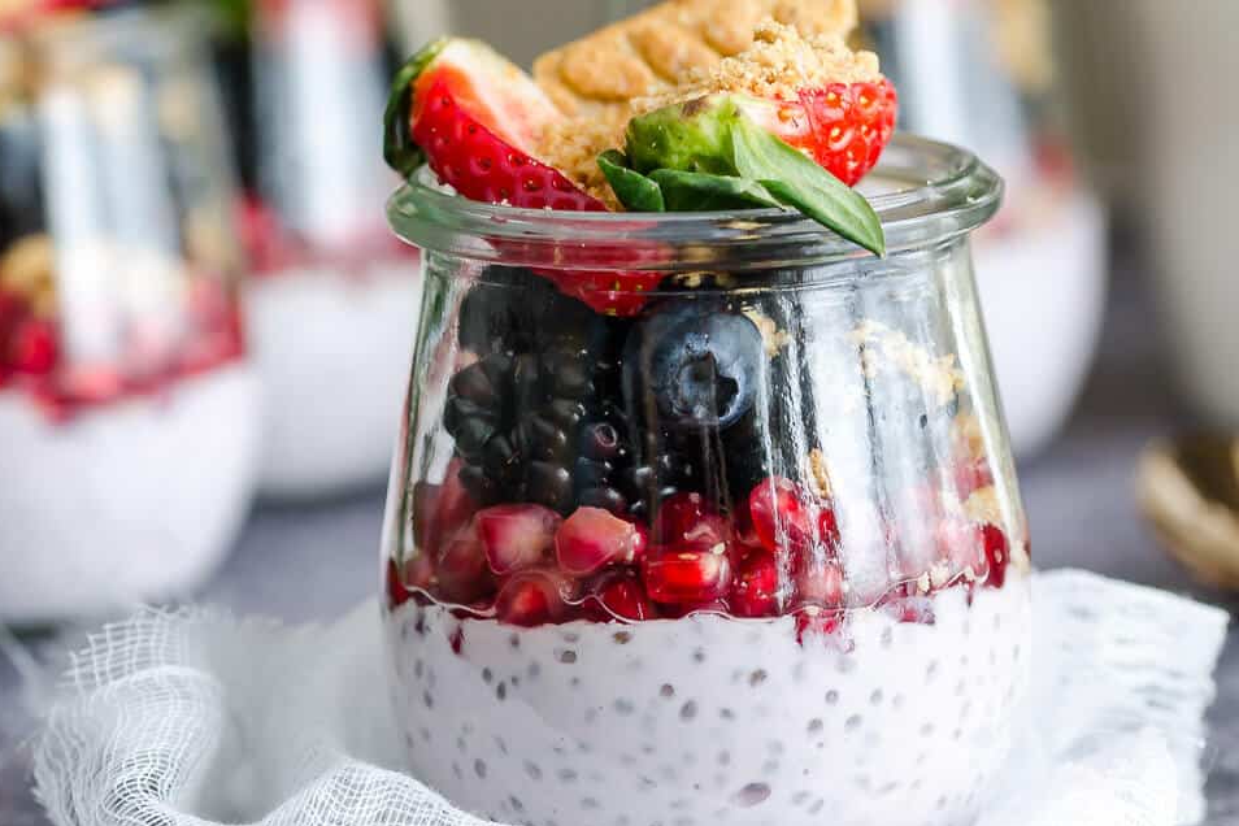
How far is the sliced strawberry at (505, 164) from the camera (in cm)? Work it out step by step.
Edge pixels: (391, 89), (658, 276)
Actual size: about 3.3 cm
Size in pixels = sqrt((658 - 391)^2 + (276 - 89)^2) = 326 px
Focal length: about 6290 px
Distance from the camera = focal length * actual size / size in pixels = 6290 * 3.3 / 326 = 63.7 cm
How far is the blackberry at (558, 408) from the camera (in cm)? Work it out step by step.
Edge pixels: (529, 270), (529, 503)
Actual size: about 2.3 cm
Size in pixels = 503 - 270 = 233 px
Distance from the camera = focal length * actual size / size in pixels = 6290 * 2.3 / 233 = 62.1 cm
